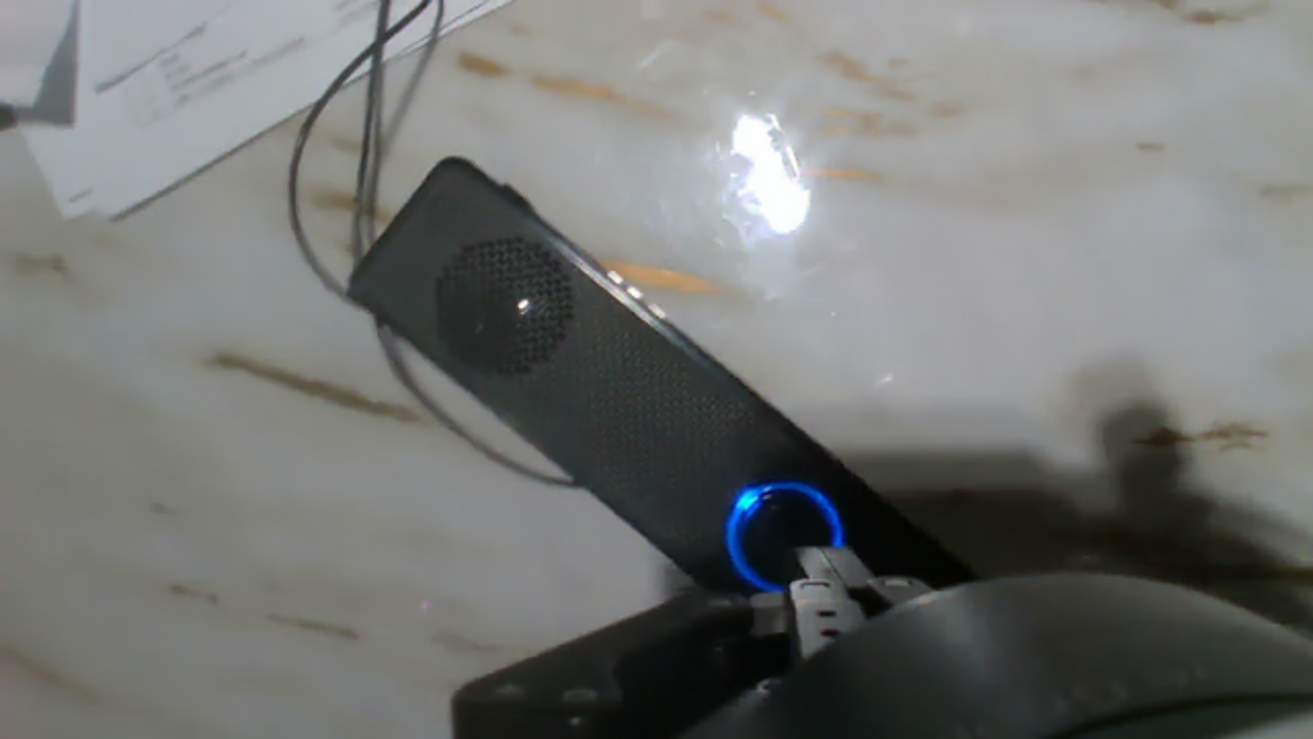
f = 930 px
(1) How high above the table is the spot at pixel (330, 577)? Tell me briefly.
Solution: It's 0 millimetres up.
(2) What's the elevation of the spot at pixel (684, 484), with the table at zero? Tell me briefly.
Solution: Its height is 63 millimetres.
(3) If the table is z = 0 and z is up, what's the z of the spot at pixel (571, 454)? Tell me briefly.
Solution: Its height is 65 millimetres.
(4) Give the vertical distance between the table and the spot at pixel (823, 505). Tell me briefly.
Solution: Its height is 63 millimetres.
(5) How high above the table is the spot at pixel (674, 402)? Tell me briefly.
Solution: Its height is 64 millimetres.
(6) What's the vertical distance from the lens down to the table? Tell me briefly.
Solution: The camera is at 345 millimetres.
